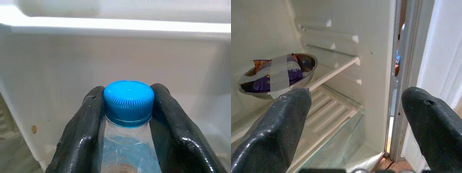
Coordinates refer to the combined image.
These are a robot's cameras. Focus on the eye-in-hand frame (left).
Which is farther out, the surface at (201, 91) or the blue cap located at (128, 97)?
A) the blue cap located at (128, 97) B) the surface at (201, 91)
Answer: B
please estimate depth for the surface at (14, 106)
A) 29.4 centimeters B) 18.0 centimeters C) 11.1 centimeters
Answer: B
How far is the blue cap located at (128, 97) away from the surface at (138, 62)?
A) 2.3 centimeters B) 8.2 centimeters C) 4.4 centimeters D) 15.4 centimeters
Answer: D
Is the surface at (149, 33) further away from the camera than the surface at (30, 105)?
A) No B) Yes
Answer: A
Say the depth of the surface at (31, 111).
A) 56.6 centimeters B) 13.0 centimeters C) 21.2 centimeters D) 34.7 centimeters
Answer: C
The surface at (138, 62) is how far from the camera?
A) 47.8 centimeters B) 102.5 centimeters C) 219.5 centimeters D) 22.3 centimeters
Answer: D
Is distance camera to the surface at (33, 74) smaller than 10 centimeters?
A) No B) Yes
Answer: A
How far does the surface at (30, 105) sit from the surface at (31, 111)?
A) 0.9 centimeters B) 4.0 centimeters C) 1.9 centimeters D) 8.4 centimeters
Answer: A
